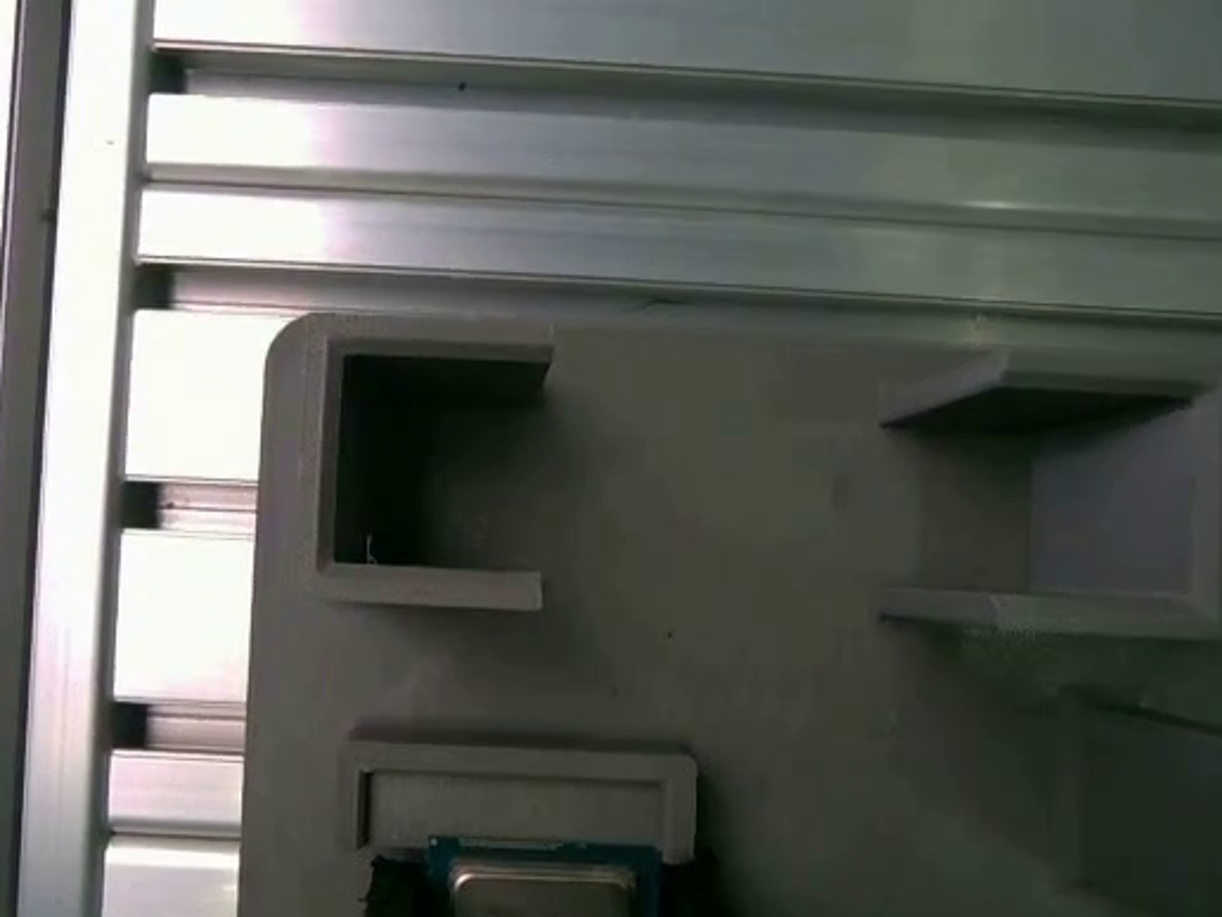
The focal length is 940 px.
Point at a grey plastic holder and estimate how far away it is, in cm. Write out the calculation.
Pixel: (1133, 441)
Edge pixels: (1055, 631), (1066, 356)
Apparent size = sqrt((1066 - 1055)^2 + (631 - 356)^2) = 275 px
True size: about 3.8 cm
Depth = focal length * true size / apparent size = 940 * 3.8 / 275 = 13.0 cm
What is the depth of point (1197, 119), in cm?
17.4
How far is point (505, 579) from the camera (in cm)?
12.4
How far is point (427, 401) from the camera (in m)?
0.16
